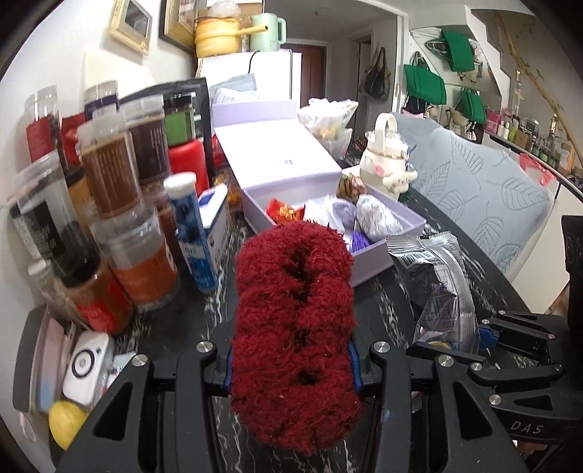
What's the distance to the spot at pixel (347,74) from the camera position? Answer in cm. 253.3 centimeters.
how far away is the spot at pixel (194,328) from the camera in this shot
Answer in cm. 22.3 centimeters.
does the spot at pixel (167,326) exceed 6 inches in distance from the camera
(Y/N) Y.
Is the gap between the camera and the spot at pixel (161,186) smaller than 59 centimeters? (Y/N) Y.
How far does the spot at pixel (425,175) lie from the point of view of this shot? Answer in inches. 22.8 inches.
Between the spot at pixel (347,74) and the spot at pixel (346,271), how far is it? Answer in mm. 3636 millimeters.
